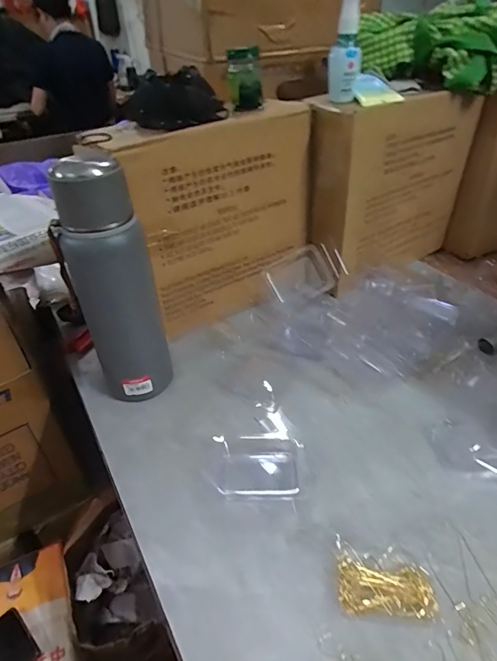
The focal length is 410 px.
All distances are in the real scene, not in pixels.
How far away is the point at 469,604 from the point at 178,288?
444 mm

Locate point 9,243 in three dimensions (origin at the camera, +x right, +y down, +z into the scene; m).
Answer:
(-0.281, -0.103, 0.484)

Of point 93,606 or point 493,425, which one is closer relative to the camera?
point 493,425

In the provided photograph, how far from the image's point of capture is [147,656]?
1.985 feet

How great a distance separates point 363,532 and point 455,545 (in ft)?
0.253

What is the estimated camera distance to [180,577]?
1.135ft

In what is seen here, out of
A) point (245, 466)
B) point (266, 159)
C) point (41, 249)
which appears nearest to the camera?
point (245, 466)

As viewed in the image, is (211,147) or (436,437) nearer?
(436,437)

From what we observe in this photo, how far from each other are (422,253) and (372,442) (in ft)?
1.443

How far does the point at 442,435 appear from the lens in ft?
1.474

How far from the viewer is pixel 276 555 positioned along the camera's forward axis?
35.8 centimetres

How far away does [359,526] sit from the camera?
1.237ft

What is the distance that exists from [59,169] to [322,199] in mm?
373

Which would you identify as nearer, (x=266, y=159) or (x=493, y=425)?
(x=493, y=425)

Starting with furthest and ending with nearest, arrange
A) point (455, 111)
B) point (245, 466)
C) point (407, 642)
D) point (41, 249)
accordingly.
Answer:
point (455, 111), point (41, 249), point (245, 466), point (407, 642)

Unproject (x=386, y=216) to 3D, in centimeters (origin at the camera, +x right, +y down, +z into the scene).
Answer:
(21.1, -17.6, 63.4)

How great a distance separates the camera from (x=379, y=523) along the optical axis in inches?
14.93

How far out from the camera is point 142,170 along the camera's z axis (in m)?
0.450

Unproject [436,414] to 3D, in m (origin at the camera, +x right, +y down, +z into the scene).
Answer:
(0.211, 0.094, 0.470)

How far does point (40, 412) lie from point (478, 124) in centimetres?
81.5

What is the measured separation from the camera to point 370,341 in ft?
1.823

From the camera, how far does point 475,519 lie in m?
0.378

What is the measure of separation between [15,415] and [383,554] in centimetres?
52.3
